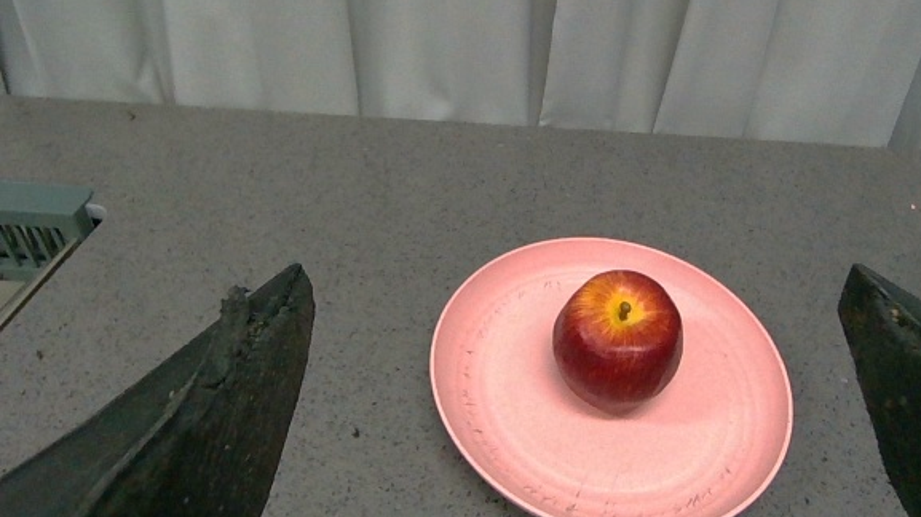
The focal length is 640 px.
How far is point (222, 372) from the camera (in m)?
0.073
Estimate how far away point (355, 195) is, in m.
0.587
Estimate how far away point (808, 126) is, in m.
0.706
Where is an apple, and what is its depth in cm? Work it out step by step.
Location: (618, 334)
Opposite edges: (571, 388), (666, 293)
Apparent size = √((666 − 571)² + (388 − 293)²) = 134 px
Actual size ≈ 8.2 cm
Depth = focal length × actual size / apparent size = 640 × 8.2 / 134 = 39.2 cm
